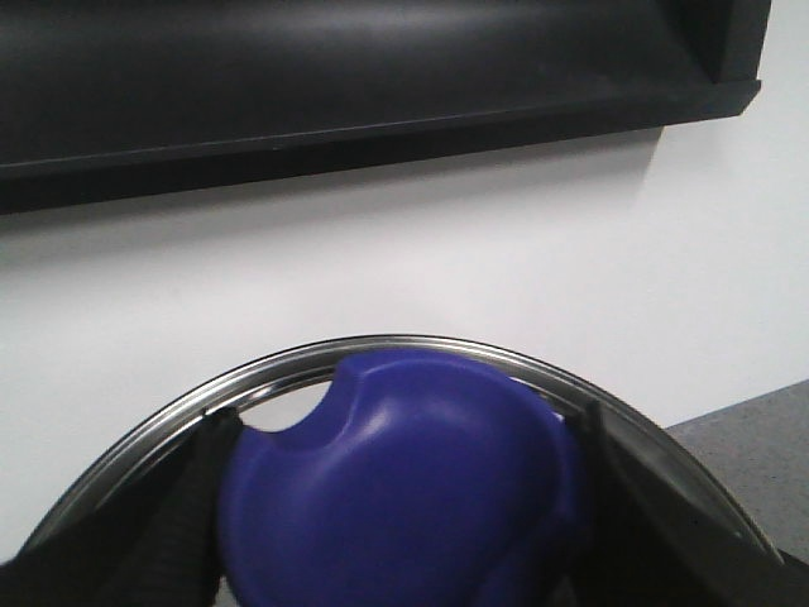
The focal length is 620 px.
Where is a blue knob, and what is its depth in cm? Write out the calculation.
Position in the image: (427, 487)
Edge pixels: (224, 478), (584, 478)
Size in the image = 584 - 224 = 360 px
Physical size ≈ 5.3 cm
Distance from the camera = focal length * physical size / size in the image = 620 * 5.3 / 360 = 9.1 cm
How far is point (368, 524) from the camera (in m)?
0.092
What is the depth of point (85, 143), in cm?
28.3
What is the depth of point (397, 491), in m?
0.095
